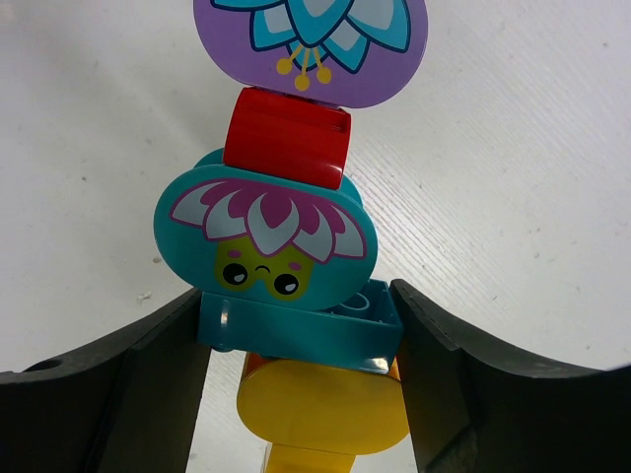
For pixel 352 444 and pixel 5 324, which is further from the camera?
pixel 5 324

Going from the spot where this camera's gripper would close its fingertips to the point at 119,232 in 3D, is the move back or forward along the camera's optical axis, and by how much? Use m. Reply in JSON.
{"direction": "forward", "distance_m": 0.108}

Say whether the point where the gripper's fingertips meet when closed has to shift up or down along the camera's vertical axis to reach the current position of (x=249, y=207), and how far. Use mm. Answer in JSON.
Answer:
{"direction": "up", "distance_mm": 28}

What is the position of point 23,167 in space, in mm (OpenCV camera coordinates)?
(-190, -47, 248)

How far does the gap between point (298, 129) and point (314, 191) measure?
0.02m

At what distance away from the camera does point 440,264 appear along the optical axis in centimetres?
27.8

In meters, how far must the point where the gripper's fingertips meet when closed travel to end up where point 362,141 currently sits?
0.15

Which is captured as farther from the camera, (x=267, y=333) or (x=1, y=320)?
(x=1, y=320)

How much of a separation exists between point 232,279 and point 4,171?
8.98 inches

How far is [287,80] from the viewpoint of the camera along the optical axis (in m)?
0.11

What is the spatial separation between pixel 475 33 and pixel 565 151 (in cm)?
10.6

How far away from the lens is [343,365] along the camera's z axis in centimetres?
12.4

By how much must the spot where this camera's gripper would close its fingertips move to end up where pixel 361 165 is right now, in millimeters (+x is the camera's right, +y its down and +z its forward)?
(35, -70, 117)

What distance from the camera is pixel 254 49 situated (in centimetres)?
10.5

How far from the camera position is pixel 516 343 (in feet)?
0.95

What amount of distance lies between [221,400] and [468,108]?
0.27 metres

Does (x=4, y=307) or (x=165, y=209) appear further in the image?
(x=4, y=307)

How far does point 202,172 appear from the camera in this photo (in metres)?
0.10

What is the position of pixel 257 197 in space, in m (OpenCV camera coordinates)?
(-0.016, -0.011, 0.104)

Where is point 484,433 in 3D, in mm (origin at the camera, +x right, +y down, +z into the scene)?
(28, 32, 65)

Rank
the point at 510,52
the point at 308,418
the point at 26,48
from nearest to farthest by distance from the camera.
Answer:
1. the point at 308,418
2. the point at 26,48
3. the point at 510,52

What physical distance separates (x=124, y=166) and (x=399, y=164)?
184 millimetres

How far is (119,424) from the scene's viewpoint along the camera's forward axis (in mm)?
74

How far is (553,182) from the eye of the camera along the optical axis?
0.28 meters

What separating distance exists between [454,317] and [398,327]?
0.90 inches

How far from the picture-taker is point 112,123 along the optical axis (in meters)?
0.25

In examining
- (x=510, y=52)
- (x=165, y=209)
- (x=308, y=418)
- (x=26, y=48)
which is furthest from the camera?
(x=510, y=52)
